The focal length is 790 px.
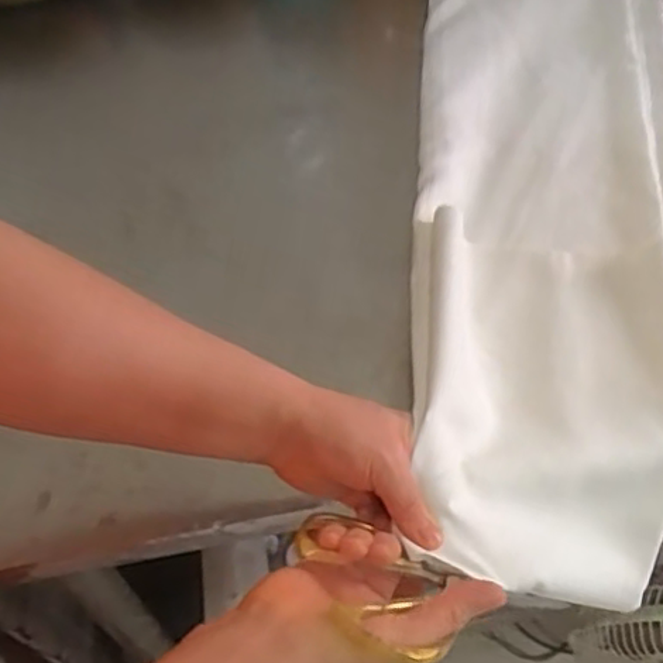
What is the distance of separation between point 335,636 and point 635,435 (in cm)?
28.0

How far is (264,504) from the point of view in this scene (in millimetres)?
558

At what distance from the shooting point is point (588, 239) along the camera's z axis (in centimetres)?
67.3

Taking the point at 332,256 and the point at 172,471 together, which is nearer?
the point at 172,471

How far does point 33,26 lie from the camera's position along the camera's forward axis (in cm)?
95.5

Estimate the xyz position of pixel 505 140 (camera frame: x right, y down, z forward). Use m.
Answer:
(0.167, -0.177, 0.757)

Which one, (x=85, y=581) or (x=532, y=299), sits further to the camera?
(x=85, y=581)

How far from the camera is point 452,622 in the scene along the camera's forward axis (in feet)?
1.312

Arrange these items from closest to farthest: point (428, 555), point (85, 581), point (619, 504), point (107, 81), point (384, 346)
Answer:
1. point (428, 555)
2. point (619, 504)
3. point (384, 346)
4. point (85, 581)
5. point (107, 81)

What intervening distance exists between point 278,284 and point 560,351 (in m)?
0.239

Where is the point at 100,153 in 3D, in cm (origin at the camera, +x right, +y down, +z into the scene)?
(-21.8, -16.7, 82.4)

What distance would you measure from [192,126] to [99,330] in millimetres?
462

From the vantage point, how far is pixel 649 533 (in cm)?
54.5

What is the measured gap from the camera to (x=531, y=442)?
0.539 meters

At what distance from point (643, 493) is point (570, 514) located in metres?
0.059

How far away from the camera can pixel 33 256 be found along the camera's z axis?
0.426 meters

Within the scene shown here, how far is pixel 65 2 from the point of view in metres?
0.967

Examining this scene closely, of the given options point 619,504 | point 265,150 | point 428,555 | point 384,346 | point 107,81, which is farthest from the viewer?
point 107,81

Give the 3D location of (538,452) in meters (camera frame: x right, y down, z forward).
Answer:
(0.145, 0.085, 0.533)

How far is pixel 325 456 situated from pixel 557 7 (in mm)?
644

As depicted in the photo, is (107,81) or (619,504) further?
(107,81)

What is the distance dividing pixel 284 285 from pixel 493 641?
81.9 centimetres

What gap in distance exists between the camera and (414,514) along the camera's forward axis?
46.8 centimetres
